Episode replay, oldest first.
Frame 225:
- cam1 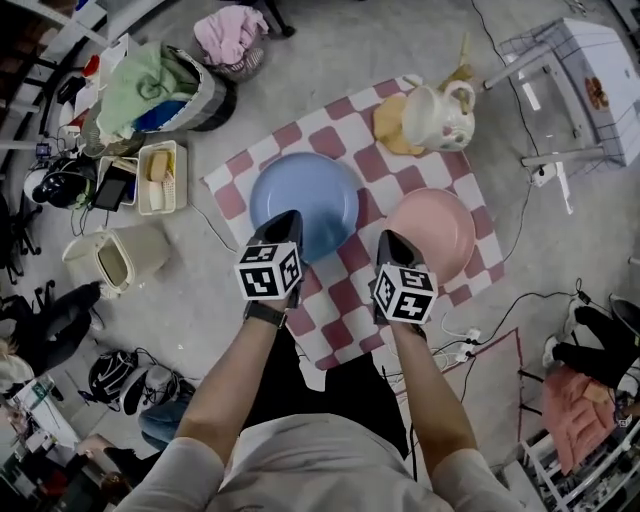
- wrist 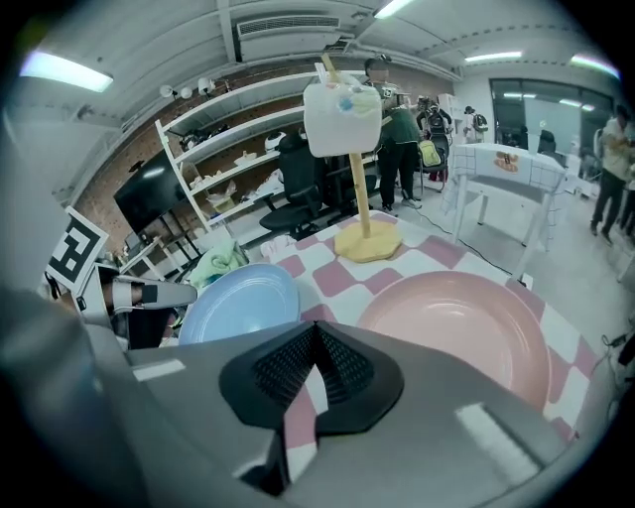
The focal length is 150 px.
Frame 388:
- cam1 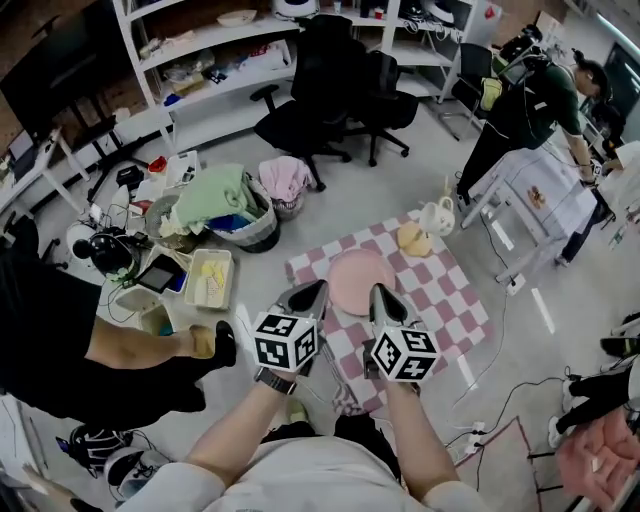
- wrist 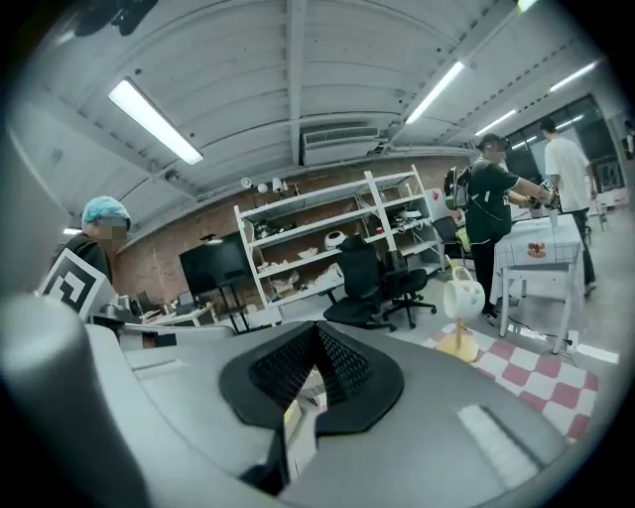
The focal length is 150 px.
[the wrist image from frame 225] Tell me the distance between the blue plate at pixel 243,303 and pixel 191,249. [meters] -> 2.69
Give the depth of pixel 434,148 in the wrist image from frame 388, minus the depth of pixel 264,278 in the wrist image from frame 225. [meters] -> 2.29
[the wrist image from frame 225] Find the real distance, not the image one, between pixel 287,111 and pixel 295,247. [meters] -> 1.82
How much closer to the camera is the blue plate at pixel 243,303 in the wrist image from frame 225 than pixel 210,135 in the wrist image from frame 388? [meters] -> 1.09
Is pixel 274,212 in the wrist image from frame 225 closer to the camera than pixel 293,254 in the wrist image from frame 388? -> yes
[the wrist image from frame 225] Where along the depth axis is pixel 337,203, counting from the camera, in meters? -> 1.42
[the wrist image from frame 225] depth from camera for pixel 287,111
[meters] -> 1.32
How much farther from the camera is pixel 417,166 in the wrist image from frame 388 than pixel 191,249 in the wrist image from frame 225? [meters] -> 0.86
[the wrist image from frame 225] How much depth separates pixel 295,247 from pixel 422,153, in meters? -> 1.06
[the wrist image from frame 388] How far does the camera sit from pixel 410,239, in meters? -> 2.77
